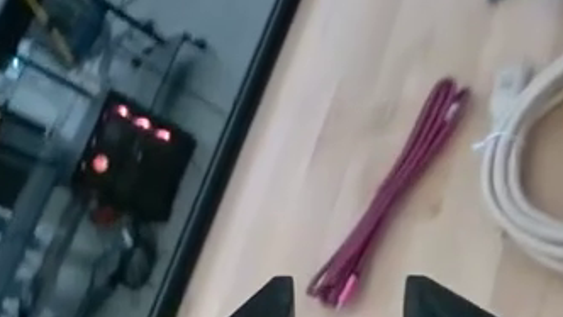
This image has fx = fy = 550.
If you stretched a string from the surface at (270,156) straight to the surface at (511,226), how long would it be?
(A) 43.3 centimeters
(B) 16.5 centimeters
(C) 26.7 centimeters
(C) 26.7 centimeters
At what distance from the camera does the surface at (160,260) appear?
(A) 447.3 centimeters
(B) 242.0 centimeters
(B) 242.0 centimeters
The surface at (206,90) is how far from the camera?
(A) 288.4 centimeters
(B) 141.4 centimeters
(A) 288.4 centimeters
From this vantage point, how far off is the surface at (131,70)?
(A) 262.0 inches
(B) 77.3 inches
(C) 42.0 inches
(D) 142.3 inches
(D) 142.3 inches
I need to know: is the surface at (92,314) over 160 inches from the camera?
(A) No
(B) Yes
(A) No
